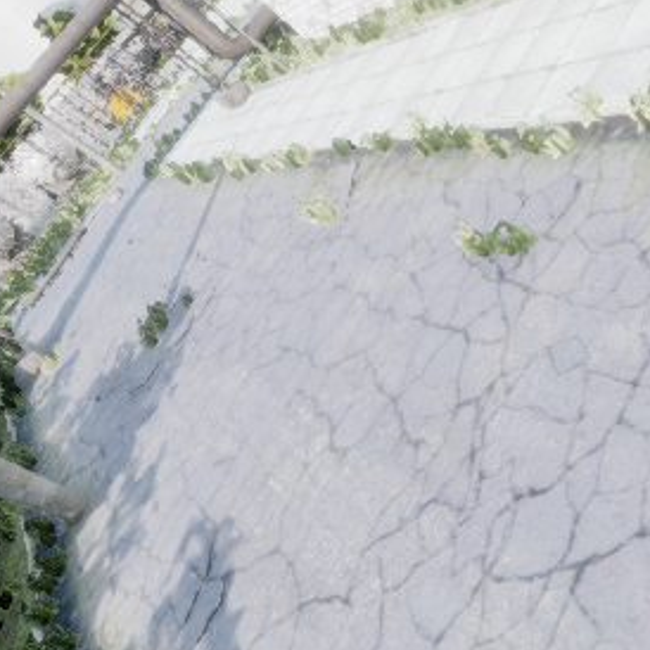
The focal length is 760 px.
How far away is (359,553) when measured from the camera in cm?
760

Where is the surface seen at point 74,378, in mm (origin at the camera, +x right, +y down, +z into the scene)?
(-6031, 1143, 20872)

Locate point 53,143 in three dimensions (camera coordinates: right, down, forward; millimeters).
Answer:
(-16039, -11334, 48625)

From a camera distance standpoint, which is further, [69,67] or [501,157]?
[69,67]

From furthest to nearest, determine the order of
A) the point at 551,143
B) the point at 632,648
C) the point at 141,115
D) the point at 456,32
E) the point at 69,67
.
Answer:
the point at 69,67 > the point at 141,115 > the point at 456,32 > the point at 551,143 > the point at 632,648

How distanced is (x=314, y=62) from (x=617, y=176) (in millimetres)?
15296

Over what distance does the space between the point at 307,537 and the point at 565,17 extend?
25.4 ft

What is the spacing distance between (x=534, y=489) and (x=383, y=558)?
1.77 m

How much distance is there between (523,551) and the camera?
5.93 meters

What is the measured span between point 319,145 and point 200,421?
6164 mm

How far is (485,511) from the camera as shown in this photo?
649 cm

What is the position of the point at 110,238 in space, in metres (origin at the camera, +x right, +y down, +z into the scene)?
(-7.65, -3.41, 29.72)

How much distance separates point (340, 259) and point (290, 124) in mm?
8331

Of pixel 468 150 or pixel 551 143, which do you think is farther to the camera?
pixel 468 150

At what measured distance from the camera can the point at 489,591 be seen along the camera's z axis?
6.02m

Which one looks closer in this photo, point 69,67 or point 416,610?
point 416,610

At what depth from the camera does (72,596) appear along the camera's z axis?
12.7 m

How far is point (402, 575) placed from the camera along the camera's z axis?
6.94m

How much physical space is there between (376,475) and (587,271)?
298 cm

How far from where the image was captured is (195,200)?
22.3 metres

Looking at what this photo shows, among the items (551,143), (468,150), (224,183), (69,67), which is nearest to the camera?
(551,143)

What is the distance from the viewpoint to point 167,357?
15864 millimetres

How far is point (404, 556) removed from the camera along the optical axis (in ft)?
23.1
